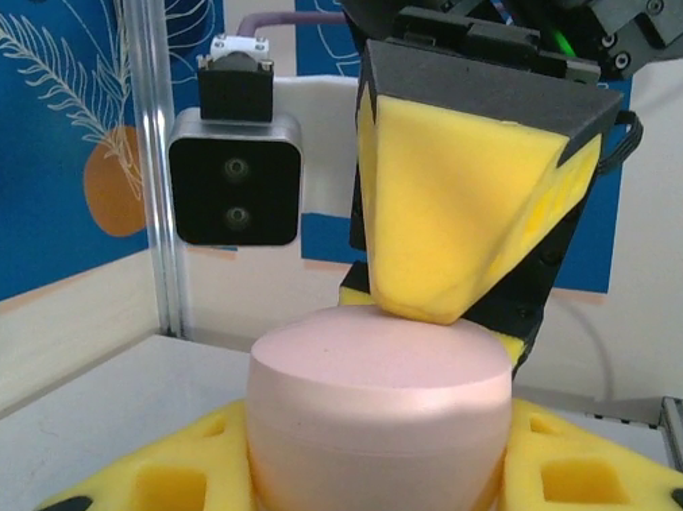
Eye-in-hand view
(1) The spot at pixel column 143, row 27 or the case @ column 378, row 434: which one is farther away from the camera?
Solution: spot at pixel column 143, row 27
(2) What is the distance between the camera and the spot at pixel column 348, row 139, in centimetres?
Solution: 18
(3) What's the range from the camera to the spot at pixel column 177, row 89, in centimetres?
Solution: 80
